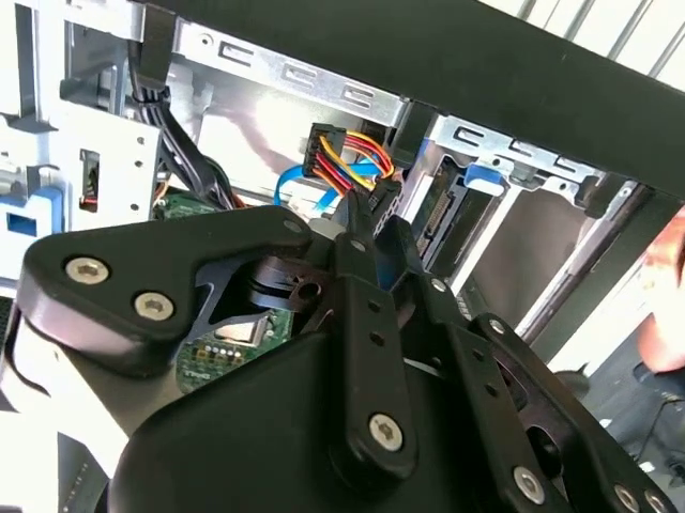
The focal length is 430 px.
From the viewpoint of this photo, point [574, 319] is 0.216 m away.
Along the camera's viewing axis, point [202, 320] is 0.097 m out.
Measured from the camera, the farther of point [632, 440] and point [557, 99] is point [632, 440].
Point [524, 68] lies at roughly 0.148 m from the camera.
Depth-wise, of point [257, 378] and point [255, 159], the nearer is point [257, 378].
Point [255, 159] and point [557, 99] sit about 0.239 m from each other.
